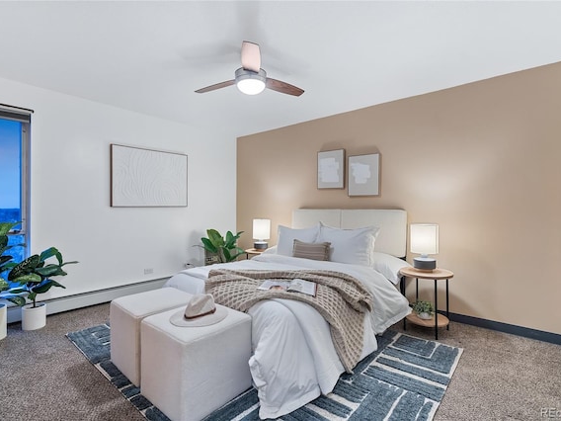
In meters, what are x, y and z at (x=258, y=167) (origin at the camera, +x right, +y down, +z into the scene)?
(-0.38, -0.75, 5.23)

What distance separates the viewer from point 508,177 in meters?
2.93

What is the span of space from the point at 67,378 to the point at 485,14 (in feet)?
12.9

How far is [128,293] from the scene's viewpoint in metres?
4.15

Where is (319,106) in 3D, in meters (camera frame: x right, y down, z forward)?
(0.51, -1.36, 3.91)

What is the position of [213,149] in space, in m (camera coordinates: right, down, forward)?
(-1.15, -1.06, 5.26)

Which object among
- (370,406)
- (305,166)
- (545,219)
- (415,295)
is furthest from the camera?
(305,166)

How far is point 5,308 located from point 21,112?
80.9 inches

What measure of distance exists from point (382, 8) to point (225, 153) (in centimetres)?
383

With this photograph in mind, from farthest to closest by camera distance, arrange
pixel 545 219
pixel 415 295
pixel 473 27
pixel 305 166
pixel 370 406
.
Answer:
pixel 305 166
pixel 415 295
pixel 545 219
pixel 473 27
pixel 370 406

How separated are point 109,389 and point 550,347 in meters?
3.61

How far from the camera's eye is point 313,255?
132 inches

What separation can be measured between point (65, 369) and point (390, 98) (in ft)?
13.6

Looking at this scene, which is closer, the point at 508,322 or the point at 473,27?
the point at 473,27

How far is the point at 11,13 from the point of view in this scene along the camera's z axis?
2.15 m

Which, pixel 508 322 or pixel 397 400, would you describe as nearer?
pixel 397 400

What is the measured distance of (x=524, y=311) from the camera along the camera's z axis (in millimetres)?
2835

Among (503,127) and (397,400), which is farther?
(503,127)

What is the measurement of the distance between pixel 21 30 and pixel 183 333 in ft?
8.47

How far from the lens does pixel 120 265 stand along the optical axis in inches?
163

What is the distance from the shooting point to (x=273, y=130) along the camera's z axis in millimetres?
5013

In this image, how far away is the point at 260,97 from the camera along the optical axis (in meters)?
3.64

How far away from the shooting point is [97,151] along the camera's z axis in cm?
393
